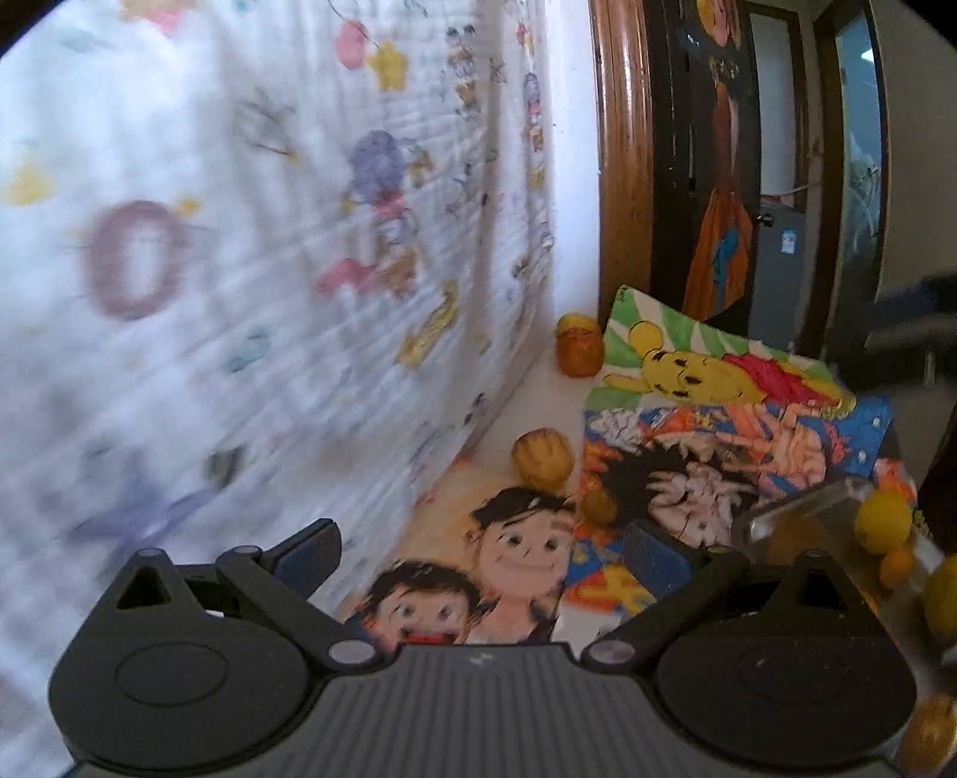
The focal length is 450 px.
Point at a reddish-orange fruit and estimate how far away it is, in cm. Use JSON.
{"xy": [578, 353], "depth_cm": 53.4}
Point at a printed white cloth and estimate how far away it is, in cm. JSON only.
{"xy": [270, 252], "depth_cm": 13.5}
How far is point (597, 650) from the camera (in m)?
0.057
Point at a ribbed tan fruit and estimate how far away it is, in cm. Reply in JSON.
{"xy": [543, 459], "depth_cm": 35.1}
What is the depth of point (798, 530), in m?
0.240
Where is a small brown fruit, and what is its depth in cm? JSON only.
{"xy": [600, 507], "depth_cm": 33.1}
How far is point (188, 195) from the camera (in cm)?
9.8
